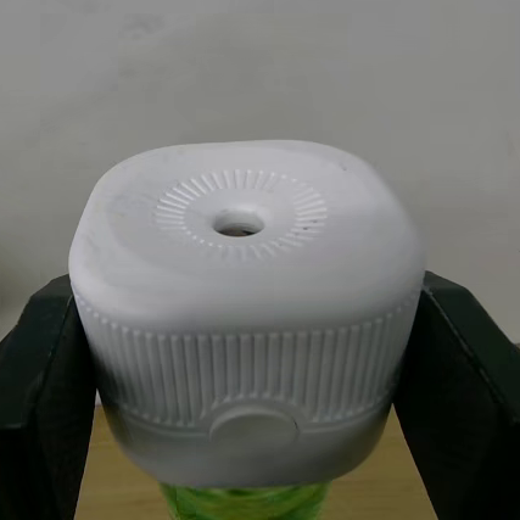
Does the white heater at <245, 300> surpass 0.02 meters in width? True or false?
True.

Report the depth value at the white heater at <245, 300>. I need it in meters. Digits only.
0.062

